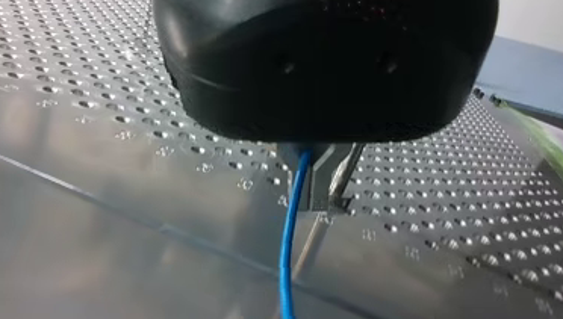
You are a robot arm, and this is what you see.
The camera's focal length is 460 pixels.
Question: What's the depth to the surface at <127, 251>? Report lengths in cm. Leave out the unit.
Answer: 14.1

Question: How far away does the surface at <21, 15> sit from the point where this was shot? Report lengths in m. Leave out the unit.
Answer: 0.323

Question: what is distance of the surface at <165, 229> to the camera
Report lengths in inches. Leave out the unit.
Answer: 6.2

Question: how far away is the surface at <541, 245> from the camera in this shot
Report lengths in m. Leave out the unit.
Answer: 0.259

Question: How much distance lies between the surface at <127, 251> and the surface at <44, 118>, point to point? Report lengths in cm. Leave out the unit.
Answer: 9.3

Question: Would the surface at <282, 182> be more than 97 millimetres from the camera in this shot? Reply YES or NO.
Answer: YES.

